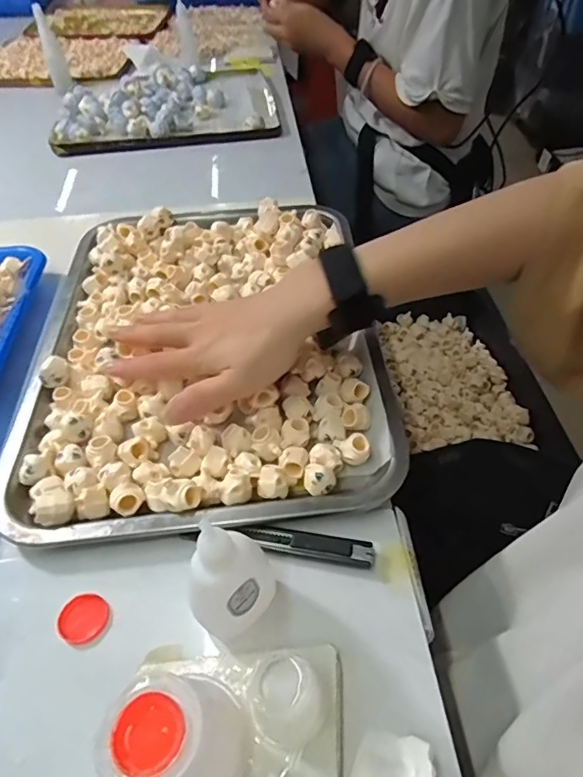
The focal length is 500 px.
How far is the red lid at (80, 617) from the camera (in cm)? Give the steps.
Endpoints: (56, 619), (111, 619)
True span ≈ 3.0 cm
Span in the image = 111 - 56 = 55 px
Depth = focal length * true span / span in the image = 500 * 3.0 / 55 = 27.3 cm
